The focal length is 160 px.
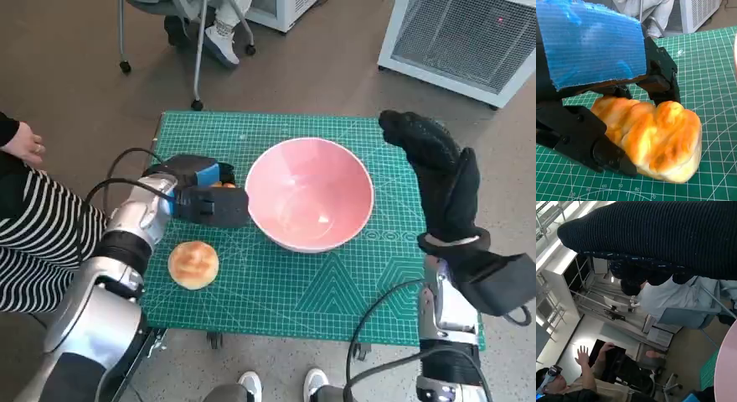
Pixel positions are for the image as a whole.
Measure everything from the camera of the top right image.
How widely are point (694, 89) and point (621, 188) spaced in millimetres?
134

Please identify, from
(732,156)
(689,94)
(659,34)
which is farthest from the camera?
(659,34)

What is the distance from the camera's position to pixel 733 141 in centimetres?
14.1

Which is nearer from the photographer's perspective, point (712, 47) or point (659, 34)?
point (712, 47)

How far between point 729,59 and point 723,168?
0.498 ft

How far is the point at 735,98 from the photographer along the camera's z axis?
170 mm

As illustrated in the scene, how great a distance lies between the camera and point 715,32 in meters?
0.271

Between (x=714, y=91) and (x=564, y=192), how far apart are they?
0.188 metres

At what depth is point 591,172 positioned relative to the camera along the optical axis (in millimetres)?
162

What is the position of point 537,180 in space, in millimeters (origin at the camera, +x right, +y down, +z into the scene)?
(-103, 83, 175)

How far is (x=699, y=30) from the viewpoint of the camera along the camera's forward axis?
4.784 ft

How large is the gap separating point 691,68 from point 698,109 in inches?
2.98

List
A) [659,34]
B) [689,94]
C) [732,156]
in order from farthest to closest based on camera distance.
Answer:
[659,34] > [689,94] > [732,156]

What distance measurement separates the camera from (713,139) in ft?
0.484

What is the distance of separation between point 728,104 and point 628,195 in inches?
5.21

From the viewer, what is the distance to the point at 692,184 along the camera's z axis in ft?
0.420

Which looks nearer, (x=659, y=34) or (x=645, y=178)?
(x=645, y=178)

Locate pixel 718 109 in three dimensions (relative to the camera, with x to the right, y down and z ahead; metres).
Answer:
(0.086, 0.010, 0.168)

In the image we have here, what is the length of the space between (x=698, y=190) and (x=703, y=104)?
90 mm

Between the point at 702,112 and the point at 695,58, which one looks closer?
the point at 702,112

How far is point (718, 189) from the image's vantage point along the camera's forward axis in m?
0.120

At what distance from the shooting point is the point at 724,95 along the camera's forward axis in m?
0.177

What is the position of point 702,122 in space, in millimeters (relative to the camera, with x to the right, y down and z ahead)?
(67, 23, 163)
